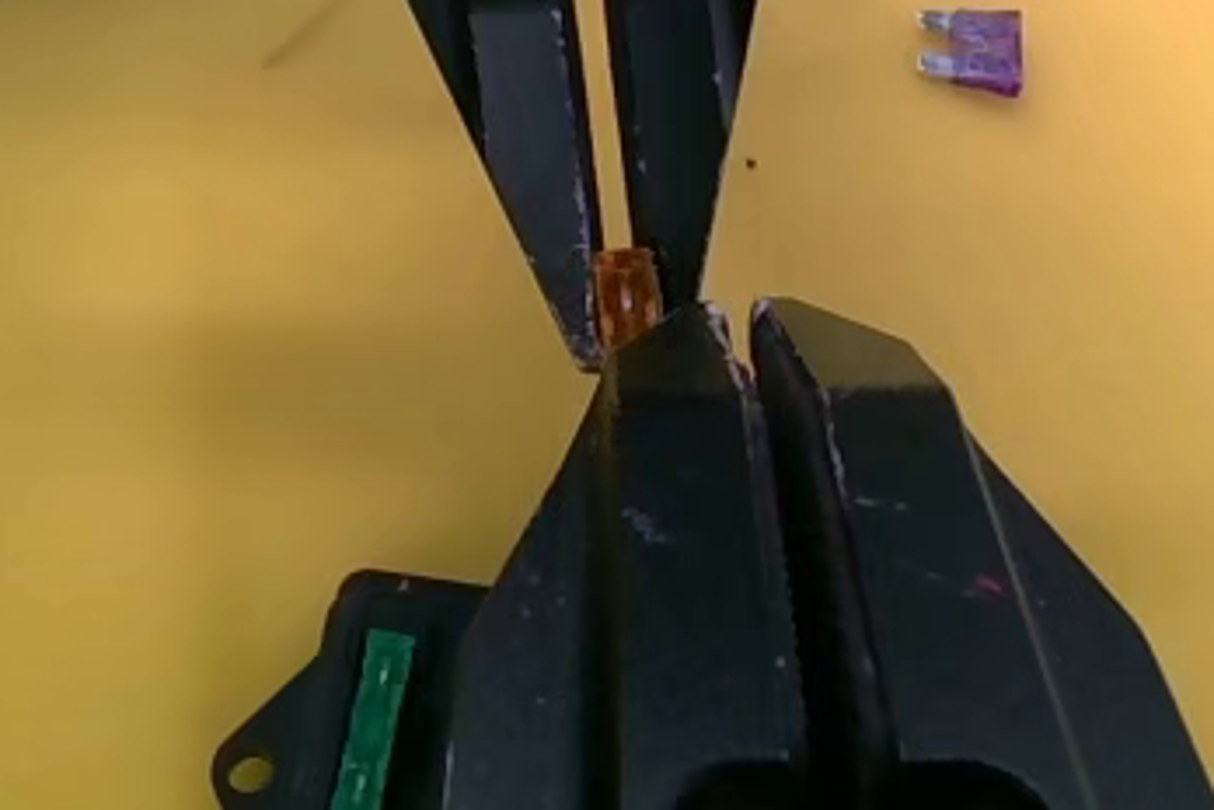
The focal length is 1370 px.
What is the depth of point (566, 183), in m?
0.114
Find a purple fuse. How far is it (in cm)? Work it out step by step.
Pixel: (978, 47)
Edge pixels: (919, 52), (1020, 52)
Size in the image = 1020 - 919 = 101 px
Physical size ~ 1.9 cm
Depth = focal length * physical size / size in the image = 1370 * 1.9 / 101 = 25.8 cm
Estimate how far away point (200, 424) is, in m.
0.180
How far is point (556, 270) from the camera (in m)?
0.113
